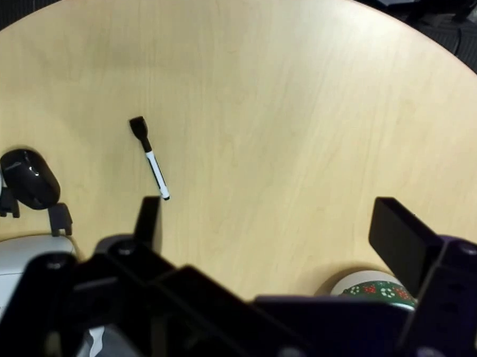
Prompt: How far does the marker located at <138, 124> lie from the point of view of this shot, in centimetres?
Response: ~50.1 centimetres

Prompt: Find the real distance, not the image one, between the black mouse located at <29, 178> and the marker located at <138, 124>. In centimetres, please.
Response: ~16.2 centimetres

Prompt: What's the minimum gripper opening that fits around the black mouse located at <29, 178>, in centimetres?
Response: ~5.8 centimetres

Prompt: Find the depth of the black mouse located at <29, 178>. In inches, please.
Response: ~20.3 inches

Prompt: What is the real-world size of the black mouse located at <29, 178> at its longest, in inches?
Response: ~3.6 inches

